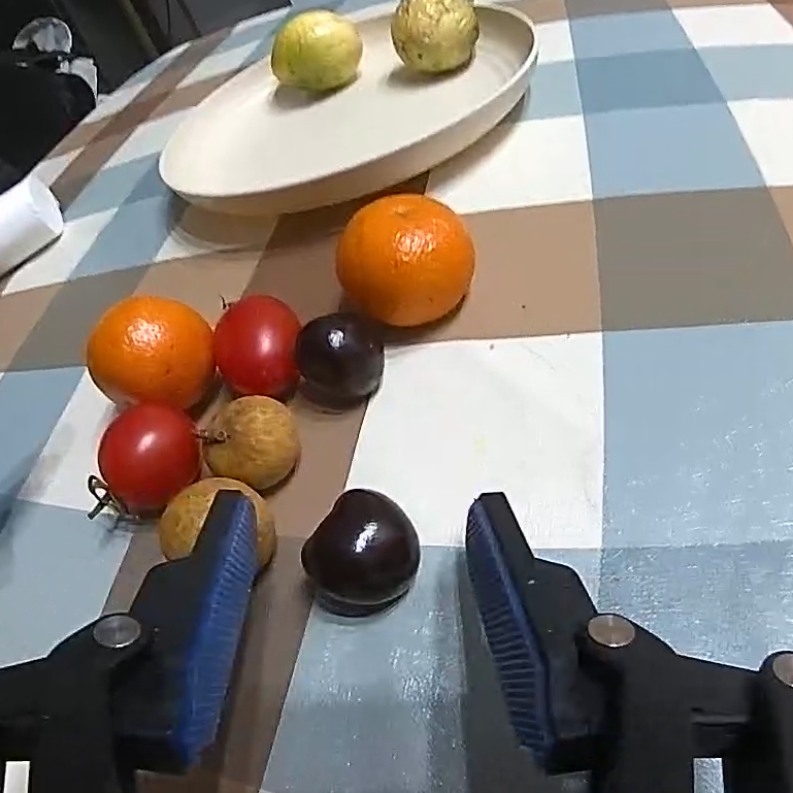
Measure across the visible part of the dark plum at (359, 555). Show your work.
Real size ≈ 2.4 cm
Edges: (317, 525), (406, 590)
Apparent size = √((406 − 317)² + (590 − 525)²) = 110 px
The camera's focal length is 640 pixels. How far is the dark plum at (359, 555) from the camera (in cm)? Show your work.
Distance = focal length × real size / apparent size = 640 × 2.4 / 110 = 14.0 cm
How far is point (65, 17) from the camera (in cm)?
170.0
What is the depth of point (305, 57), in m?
0.318
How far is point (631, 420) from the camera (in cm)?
14.6
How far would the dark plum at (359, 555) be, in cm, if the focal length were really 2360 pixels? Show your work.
Distance = focal length × real size / apparent size = 2360 × 2.4 / 110 = 51.5 cm
